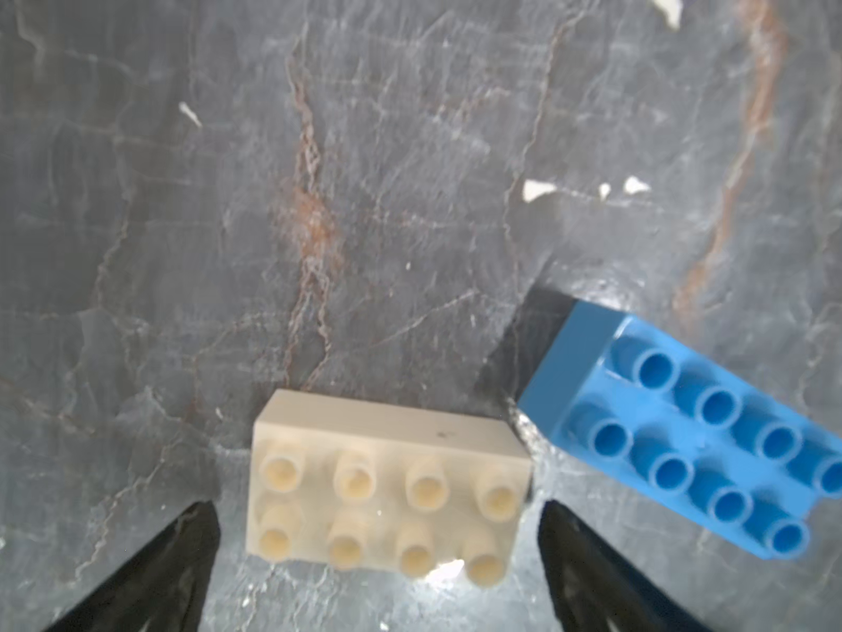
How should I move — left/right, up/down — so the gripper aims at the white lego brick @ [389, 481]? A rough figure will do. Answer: Roughly 1 mm right and 22 mm up.
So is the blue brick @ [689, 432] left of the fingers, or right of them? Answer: Confirmed: right.
